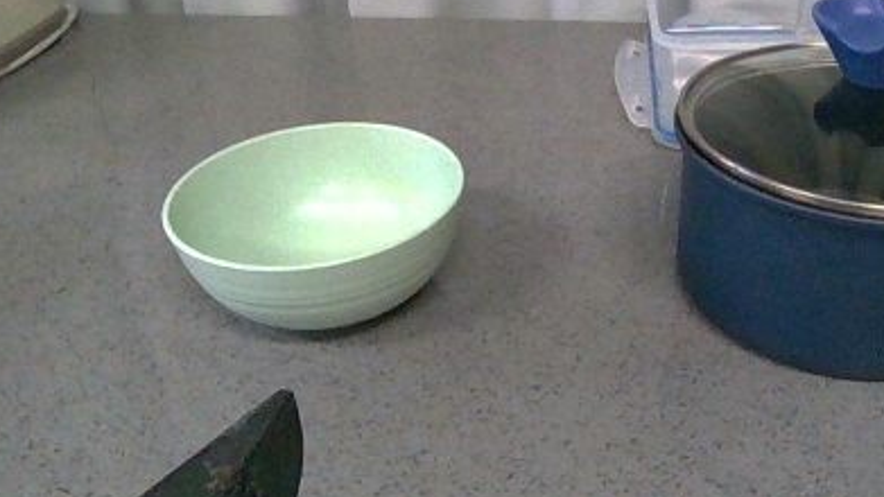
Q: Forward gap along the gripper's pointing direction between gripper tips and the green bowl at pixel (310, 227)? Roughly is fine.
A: ~32 centimeters
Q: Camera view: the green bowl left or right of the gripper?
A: Left
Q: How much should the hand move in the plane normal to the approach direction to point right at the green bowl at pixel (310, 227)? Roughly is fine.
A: 15 centimeters left, then 17 centimeters down
